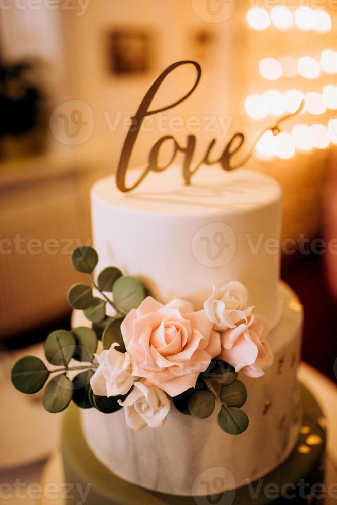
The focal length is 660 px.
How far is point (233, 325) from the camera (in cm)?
48.0
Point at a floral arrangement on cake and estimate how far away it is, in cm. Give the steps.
Location: (150, 353)
Edge pixels: (22, 357), (271, 355)
Apparent span = √((271 - 22)² + (357 - 355)²) = 249 px
True span ≈ 18.5 cm
Distance from the camera = focal length · true span / apparent span = 660 · 18.5 / 249 = 49.0 cm
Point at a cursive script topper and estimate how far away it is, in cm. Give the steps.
Location: (190, 138)
Edge pixels: (123, 145), (301, 109)
Apparent span = √((301 - 123)² + (145 - 109)²) = 182 px
True span ≈ 15.7 cm
Distance from the camera = focal length · true span / apparent span = 660 · 15.7 / 182 = 56.9 cm
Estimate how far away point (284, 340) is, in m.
0.561
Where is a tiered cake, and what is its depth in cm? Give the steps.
Location: (188, 272)
Edge pixels: (196, 174), (209, 493)
Apparent span = √((209 - 196)² + (493 - 174)²) = 319 px
True span ≈ 26.2 cm
Distance from the camera = focal length · true span / apparent span = 660 · 26.2 / 319 = 54.2 cm
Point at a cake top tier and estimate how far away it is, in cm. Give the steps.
Location: (196, 194)
Edge pixels: (94, 192), (280, 189)
Apparent span = √((280 - 94)² + (192 - 189)²) = 186 px
True span ≈ 15.9 cm
Distance from the camera = focal length · true span / apparent span = 660 · 15.9 / 186 = 56.4 cm
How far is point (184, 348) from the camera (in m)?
0.473
